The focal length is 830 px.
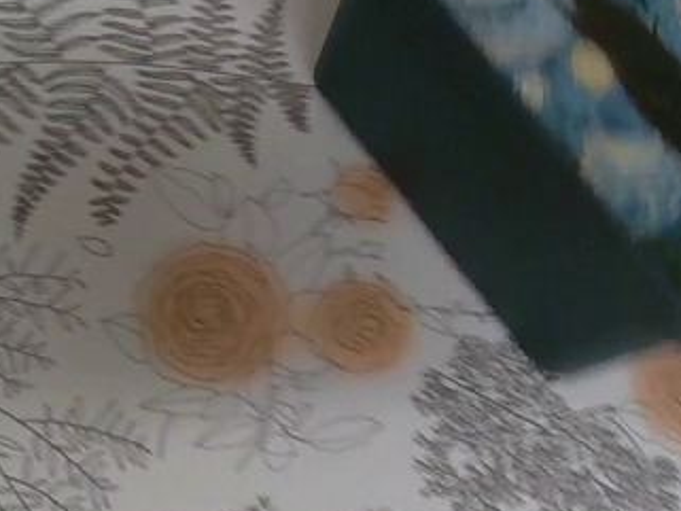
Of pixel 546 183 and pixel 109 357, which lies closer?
pixel 546 183

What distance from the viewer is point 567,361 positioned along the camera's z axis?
226 mm

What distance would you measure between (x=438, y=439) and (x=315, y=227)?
2.74 inches

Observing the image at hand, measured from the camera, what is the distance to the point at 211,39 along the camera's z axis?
9.85 inches

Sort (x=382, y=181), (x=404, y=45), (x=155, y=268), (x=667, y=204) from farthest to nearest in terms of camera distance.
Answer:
(x=382, y=181)
(x=155, y=268)
(x=404, y=45)
(x=667, y=204)

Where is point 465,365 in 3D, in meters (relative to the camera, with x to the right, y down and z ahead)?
(0.036, 0.032, 0.238)

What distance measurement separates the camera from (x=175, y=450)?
8.37 inches

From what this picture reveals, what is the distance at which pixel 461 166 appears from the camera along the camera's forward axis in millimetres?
211

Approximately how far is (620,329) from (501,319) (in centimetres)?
5.0

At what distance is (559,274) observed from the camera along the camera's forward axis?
203 mm

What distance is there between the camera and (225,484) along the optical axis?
8.39 inches

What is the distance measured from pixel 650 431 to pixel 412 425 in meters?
0.074

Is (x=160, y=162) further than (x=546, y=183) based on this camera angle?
Yes

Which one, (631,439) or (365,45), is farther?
(631,439)

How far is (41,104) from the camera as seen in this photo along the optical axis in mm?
233

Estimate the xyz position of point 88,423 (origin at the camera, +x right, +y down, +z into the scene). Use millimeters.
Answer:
(-65, 43, 210)

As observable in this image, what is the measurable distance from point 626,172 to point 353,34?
7.9cm

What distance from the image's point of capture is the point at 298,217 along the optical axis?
24.0 cm

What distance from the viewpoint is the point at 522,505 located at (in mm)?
229

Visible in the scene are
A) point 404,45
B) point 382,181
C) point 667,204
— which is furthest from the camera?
point 382,181

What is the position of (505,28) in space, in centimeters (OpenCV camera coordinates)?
(3.6, -4.9, 18.2)

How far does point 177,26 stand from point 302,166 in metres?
0.056

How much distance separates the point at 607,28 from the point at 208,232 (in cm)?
11.5
